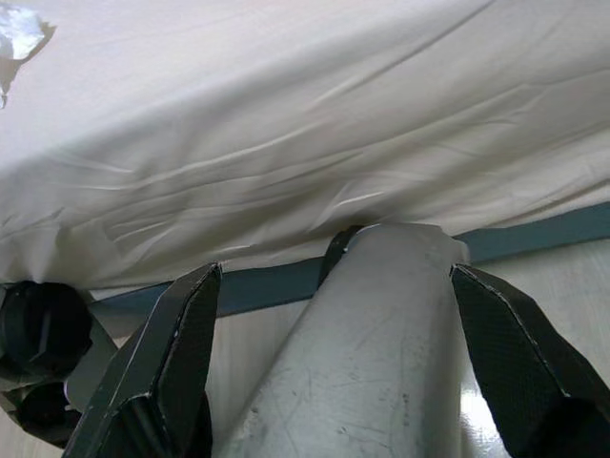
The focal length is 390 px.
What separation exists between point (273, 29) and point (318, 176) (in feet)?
0.295

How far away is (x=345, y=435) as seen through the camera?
0.348 feet

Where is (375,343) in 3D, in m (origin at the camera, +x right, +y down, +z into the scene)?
(0.024, 0.041, 0.132)

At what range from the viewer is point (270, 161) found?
22.5cm

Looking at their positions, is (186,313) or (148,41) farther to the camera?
(148,41)

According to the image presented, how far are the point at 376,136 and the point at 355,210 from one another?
0.080 m

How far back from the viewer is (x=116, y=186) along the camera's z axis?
0.759ft

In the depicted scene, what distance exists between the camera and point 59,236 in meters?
0.271

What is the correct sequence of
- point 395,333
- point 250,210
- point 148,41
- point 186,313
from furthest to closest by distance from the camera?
point 250,210
point 148,41
point 395,333
point 186,313

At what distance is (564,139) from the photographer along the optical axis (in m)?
0.233

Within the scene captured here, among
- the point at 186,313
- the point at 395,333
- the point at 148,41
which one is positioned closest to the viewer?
the point at 186,313

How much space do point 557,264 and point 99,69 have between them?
1.792ft

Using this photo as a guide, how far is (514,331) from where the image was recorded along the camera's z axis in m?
0.080

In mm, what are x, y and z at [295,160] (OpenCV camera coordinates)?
(-5, -37, 225)

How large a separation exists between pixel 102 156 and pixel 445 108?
188 mm

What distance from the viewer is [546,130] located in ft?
0.715

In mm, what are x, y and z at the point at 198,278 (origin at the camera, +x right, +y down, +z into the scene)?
(-26, 13, 96)

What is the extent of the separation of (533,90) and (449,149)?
0.166 feet

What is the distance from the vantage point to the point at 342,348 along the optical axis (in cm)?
13.1

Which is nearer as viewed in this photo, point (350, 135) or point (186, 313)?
point (186, 313)

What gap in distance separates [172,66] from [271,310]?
1.493ft

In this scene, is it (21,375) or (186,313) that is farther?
(21,375)

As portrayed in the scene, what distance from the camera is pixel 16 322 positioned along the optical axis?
1.025 ft
